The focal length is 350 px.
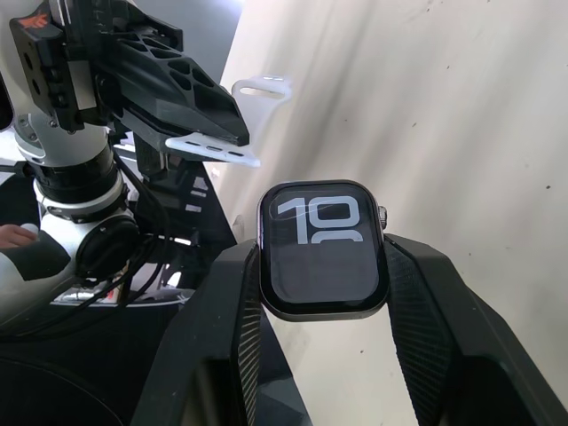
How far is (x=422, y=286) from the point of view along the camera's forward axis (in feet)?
0.231

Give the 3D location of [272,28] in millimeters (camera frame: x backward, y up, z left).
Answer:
(-435, 229, 16)

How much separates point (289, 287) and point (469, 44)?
0.141 meters

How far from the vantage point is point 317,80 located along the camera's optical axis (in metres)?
0.286

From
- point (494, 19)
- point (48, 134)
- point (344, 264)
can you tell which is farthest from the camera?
point (48, 134)

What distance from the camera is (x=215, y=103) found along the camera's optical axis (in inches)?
4.90

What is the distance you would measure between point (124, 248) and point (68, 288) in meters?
0.057

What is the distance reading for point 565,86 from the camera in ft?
0.377

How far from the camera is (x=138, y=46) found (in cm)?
13.2

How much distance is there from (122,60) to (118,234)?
0.212 meters

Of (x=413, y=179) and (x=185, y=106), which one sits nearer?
(x=185, y=106)

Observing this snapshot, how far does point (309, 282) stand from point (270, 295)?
1.1 centimetres

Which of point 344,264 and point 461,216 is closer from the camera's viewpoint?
point 344,264

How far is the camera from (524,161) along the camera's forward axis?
12.2 cm

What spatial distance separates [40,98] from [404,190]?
171mm

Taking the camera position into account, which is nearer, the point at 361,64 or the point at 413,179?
the point at 413,179

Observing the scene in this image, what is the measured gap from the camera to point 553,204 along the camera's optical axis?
0.363ft

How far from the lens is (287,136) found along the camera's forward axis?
313 mm

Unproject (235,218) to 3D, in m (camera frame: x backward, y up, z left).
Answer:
(-0.391, -0.009, 0.055)

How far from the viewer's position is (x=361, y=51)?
23.5 cm

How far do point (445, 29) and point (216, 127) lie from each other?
5.08 inches

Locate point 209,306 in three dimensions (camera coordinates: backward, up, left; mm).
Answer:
(-67, -18, 14)

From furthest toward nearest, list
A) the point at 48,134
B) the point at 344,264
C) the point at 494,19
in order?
the point at 48,134 → the point at 494,19 → the point at 344,264
